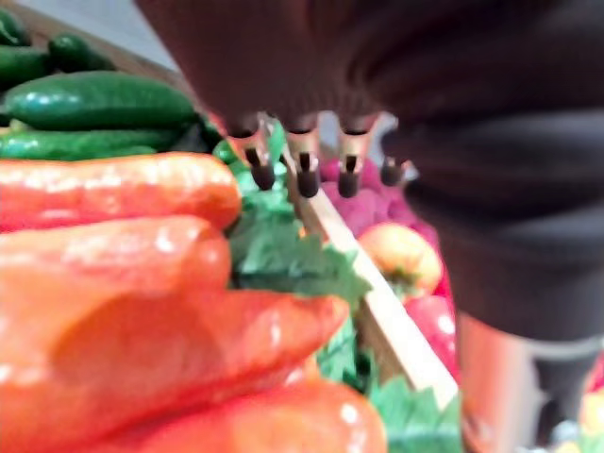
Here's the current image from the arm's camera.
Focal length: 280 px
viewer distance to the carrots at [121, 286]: 7.0cm
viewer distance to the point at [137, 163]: 10.6cm
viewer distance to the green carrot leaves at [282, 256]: 13.0cm
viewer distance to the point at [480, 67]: 4.3cm
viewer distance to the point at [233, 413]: 7.2cm
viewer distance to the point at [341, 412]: 7.6cm
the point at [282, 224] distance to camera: 14.2cm
